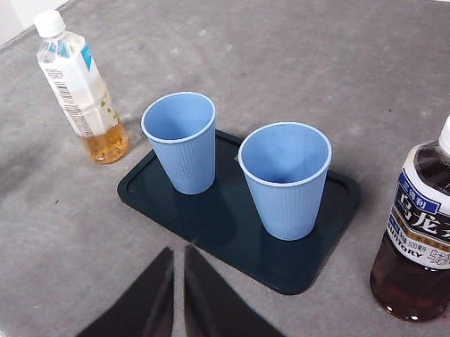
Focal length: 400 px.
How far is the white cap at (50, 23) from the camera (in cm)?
44.4
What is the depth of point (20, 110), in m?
0.712
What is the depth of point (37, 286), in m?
0.461
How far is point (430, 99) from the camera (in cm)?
52.3
